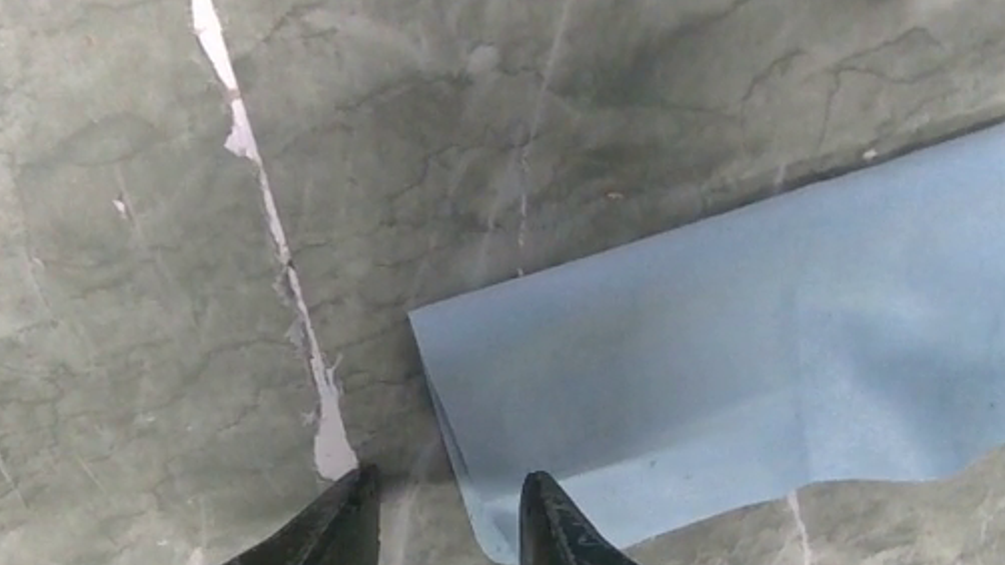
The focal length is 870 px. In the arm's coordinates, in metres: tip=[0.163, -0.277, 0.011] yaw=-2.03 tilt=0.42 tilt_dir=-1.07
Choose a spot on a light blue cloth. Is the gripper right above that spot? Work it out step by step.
Light blue cloth: at (799, 343)
Spot straight below the gripper: (442, 468)
Offset right in the picture ≈ 0.063 m
Offset up in the picture ≈ 0.019 m
Picture right, in the arm's axes = (cos(yaw), sin(yaw)) = (cos(-2.03), sin(-2.03)) = (-0.443, -0.896)
Picture up, in the arm's axes = (-sin(yaw), cos(yaw)) = (0.896, -0.443)
Move = offset right × picture right + offset up × picture up = 0.063 × (-0.443, -0.896) + 0.019 × (0.896, -0.443) = (-0.011, -0.065) m
Target = tip + move = (0.163, -0.277) + (-0.011, -0.065) = (0.152, -0.342) m
Length of the move = √((-0.011)² + (-0.065)²) = 0.066 m
Lined up (within 0.02 m)? 0.066 ≥ 0.02, so no
